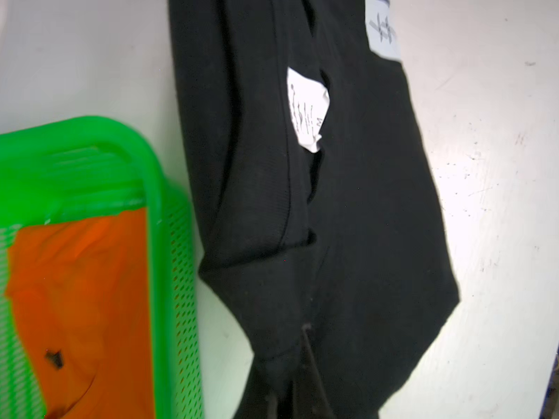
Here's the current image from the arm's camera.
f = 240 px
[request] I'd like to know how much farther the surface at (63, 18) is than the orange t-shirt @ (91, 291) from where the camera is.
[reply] 5.9 centimetres more distance.
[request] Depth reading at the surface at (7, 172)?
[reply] 20.2 centimetres, roughly.
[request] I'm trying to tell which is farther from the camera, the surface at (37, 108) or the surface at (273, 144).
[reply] The surface at (37, 108), by depth.
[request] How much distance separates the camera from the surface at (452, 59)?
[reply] Somewhere near 21.4 centimetres.
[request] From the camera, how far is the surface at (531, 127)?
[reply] Somewhere near 20.1 centimetres.
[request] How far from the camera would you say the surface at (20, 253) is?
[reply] Close to 26.0 centimetres.
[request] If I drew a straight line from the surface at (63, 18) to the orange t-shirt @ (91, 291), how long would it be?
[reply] Around 32.5 centimetres, point to point.
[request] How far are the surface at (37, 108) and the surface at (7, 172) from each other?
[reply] ~16.8 centimetres
